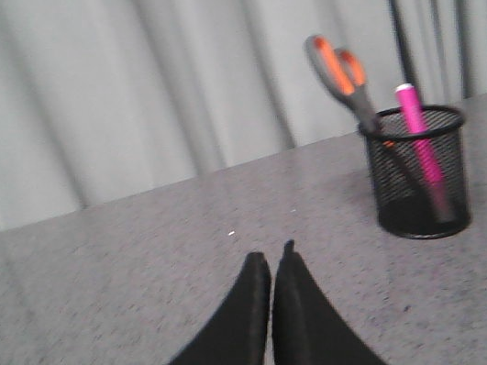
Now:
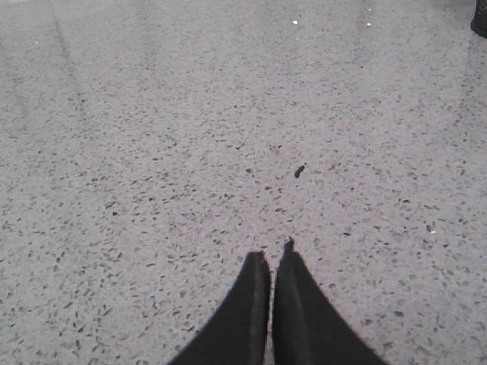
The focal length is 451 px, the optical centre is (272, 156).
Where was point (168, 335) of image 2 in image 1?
out of view
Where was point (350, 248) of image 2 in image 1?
out of view
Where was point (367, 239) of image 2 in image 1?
out of view
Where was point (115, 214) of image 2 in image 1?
out of view
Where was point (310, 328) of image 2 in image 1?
on the gripper
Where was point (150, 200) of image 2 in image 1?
out of view
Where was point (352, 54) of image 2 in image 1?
hidden
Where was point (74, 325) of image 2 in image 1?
out of view
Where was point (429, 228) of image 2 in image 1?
out of view
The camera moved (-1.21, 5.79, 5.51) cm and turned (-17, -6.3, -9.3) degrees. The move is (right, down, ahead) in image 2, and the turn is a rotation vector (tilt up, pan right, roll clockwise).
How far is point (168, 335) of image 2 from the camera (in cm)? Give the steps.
Match in image 1: out of view, so can't triangulate
Estimated depth ≈ 15.6 cm
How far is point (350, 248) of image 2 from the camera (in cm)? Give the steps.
Match in image 1: out of view, so can't triangulate
Estimated depth ≈ 18.2 cm
